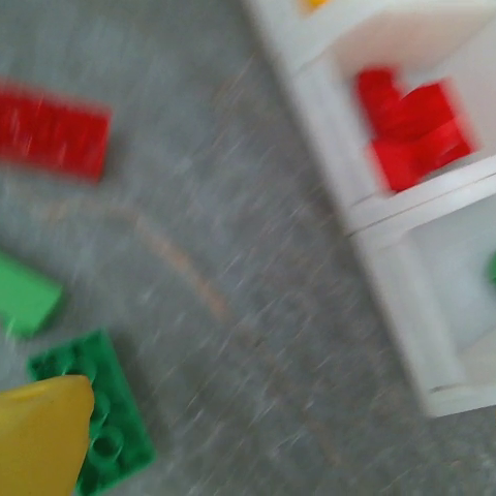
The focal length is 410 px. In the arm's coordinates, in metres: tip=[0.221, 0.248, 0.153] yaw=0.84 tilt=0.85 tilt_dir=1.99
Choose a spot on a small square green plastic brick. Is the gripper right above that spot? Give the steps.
Small square green plastic brick: at (4, 291)
Where the gripper would land: (187, 381)
Gap right in the image: about -0.082 m
Gap up in the image: about 0.036 m
Image right, in the arm's axes = (cos(yaw), sin(yaw)) = (cos(0.84), sin(0.84)) = (0.667, 0.745)
Image up, in the arm's axes = (-sin(yaw), cos(yaw)) = (-0.745, 0.667)
Move = gap right * image right + gap up * image up = -0.082 * (0.667, 0.745) + 0.036 * (-0.745, 0.667) = (-0.082, -0.037) m
Target = tip + move = (0.221, 0.248) + (-0.082, -0.037) = (0.139, 0.211) m
Length of the move = sqrt((-0.082)^2 + (-0.037)^2) = 0.090 m
Lined up (within 0.02 m)? 0.090 >= 0.02, so no
